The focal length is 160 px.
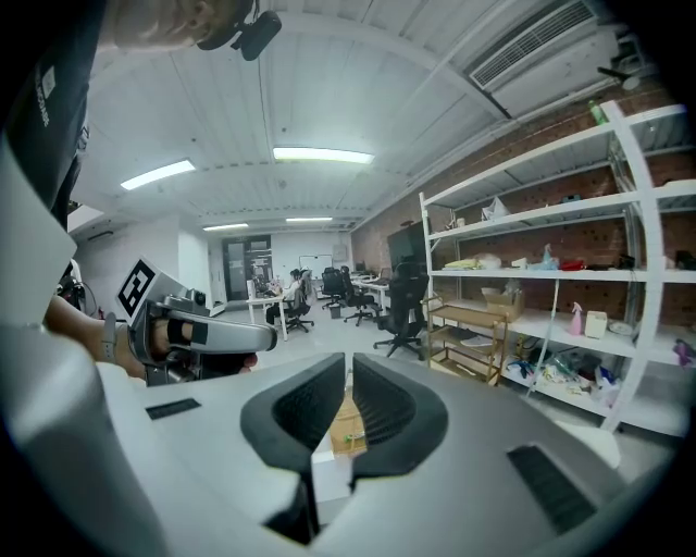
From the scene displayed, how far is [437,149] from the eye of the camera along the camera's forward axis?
197.4cm

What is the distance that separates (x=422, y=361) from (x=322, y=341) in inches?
61.03

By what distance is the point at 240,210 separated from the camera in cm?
363.3

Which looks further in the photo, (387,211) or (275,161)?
(387,211)

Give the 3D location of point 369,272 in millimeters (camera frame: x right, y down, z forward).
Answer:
(615, -67, 4665)

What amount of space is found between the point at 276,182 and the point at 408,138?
237.1cm

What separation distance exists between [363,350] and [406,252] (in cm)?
164.1

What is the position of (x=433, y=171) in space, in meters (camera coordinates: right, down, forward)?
(1.306, -1.583, 2.086)

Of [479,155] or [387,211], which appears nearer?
[479,155]

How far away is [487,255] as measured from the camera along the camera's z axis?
1439 millimetres

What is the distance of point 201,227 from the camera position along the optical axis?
359.5 cm

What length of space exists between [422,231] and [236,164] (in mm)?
2962

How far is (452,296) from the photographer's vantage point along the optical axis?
2.13m

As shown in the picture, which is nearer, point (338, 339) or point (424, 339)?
point (424, 339)

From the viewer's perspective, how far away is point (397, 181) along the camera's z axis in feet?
9.88

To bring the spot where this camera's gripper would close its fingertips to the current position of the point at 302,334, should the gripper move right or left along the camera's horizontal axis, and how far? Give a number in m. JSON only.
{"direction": "left", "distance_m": 0.821}

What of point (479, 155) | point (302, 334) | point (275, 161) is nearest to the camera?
point (479, 155)

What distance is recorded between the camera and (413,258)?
2.40 metres

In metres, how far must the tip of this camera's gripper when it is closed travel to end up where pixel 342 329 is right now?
3.09

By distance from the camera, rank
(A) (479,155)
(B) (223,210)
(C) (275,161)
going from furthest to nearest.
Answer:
1. (B) (223,210)
2. (C) (275,161)
3. (A) (479,155)

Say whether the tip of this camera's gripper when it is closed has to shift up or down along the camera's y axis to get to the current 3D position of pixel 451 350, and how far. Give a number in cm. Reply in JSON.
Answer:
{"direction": "down", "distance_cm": 76.5}

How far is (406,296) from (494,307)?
0.84 metres

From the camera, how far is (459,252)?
78.16 inches

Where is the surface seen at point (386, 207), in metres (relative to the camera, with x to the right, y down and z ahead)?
(0.904, -1.579, 3.599)

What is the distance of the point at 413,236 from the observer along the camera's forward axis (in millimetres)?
2318

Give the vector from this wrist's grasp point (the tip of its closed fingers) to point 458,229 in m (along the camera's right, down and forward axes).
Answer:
(1.076, -0.497, 1.269)

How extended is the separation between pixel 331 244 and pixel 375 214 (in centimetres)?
178.1
